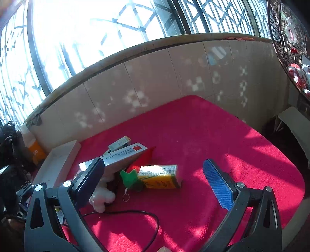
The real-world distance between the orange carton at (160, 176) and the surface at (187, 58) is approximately 20.2 in.
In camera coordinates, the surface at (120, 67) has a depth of 17.5 in.
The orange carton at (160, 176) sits 7.7 in from the camera.
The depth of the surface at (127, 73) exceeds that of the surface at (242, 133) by 8.4 in.
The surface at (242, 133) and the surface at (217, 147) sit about 3.4 in from each other.
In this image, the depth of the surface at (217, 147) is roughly 10.0 in.
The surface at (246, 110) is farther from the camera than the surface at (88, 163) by 19.2 in.
